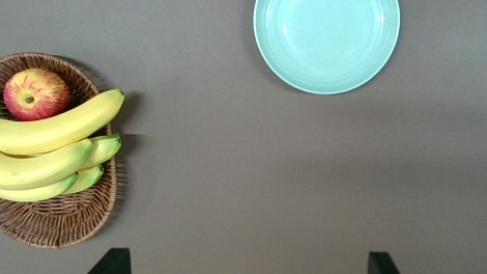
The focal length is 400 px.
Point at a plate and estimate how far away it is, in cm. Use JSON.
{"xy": [327, 20], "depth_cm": 56.1}
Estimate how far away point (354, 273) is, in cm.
62.1
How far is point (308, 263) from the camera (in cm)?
61.8
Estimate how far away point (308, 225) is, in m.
0.609
